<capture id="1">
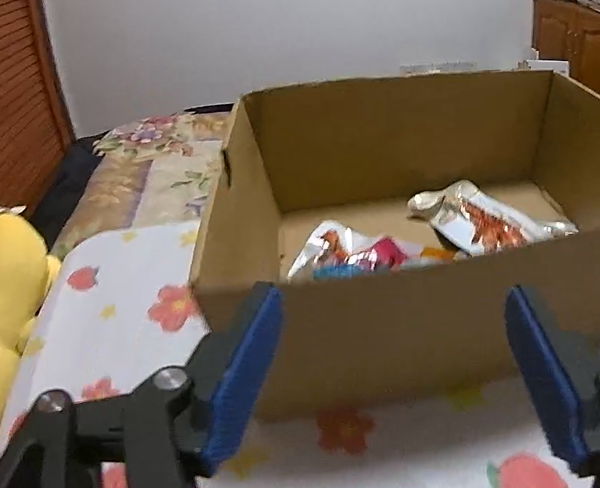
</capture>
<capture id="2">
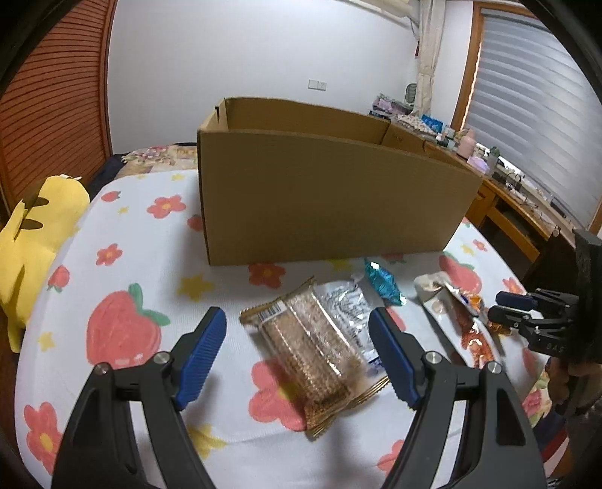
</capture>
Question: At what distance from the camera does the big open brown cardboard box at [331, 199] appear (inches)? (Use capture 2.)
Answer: Looks like 7.1 inches.

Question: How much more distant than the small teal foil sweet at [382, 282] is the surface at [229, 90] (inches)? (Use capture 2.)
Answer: Approximately 54.2 inches.

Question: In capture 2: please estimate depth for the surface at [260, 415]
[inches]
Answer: Around 4.6 inches.

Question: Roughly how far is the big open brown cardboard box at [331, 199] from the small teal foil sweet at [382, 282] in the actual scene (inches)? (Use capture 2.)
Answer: 3.2 inches

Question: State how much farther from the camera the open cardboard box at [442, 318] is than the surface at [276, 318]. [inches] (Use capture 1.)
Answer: 3.2 inches behind.

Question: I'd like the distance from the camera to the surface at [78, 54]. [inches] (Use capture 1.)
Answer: 74.4 inches or so.

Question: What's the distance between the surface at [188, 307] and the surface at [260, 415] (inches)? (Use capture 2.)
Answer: 3.9 inches or so.

